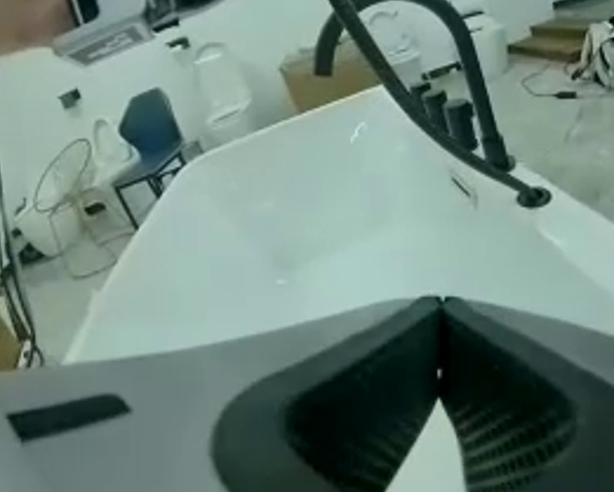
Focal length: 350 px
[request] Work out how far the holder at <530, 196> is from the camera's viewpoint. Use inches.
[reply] 14.1 in
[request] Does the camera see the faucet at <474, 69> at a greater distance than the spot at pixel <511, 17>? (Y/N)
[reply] N
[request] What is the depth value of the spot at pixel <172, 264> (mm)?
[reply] 853 mm
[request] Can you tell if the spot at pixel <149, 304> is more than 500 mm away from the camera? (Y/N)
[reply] Y
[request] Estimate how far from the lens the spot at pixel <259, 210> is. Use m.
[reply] 1.220 m
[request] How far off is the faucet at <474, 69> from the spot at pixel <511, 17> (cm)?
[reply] 320.2 cm
